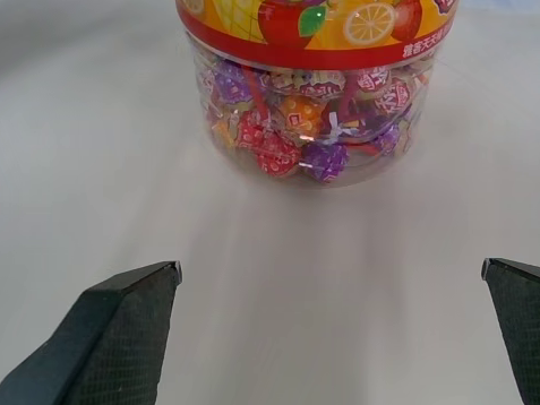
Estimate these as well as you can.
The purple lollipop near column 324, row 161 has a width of 2 cm.
